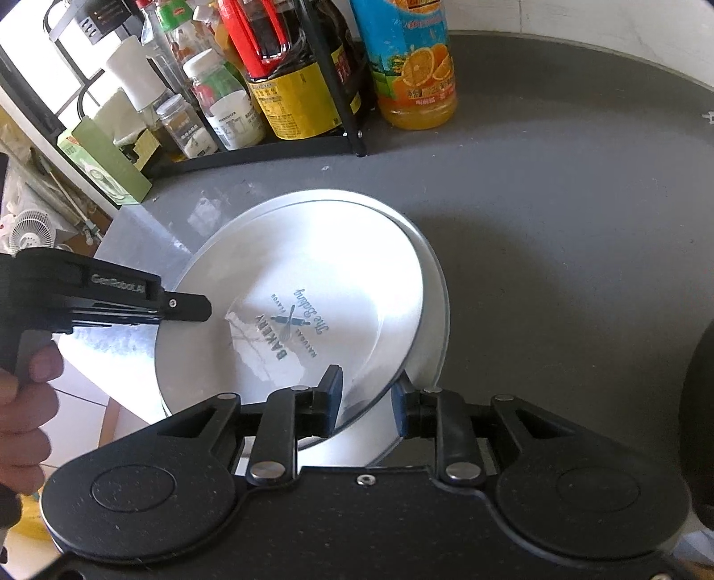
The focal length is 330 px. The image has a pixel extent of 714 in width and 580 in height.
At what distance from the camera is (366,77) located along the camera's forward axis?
288 millimetres

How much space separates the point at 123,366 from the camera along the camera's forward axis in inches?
10.51

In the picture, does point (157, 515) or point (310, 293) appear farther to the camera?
point (310, 293)

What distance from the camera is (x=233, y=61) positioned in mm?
263

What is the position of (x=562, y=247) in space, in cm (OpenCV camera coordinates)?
(14.4, -3.4, 21.0)

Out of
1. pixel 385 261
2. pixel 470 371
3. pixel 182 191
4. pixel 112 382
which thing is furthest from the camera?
pixel 182 191

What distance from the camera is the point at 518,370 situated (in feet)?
0.602

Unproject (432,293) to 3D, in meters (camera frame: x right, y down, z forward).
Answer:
(0.030, 0.000, 0.147)

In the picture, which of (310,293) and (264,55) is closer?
(310,293)

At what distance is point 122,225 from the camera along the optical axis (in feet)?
1.269

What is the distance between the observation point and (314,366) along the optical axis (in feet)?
0.537

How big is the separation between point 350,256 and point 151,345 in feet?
0.744

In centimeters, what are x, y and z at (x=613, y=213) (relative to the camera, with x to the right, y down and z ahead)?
(20.3, -6.5, 20.9)

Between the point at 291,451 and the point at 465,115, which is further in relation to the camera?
the point at 465,115

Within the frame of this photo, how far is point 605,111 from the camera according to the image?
260 millimetres

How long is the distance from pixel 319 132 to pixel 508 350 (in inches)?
10.05

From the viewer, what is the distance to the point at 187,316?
174 mm

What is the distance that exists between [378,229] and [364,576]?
0.154m

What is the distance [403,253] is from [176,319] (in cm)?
13.3

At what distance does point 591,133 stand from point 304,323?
1.081 ft

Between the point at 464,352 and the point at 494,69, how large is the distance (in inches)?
14.46

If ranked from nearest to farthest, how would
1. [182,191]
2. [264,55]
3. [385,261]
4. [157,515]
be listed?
[157,515] → [385,261] → [264,55] → [182,191]

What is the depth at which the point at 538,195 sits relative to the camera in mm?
234
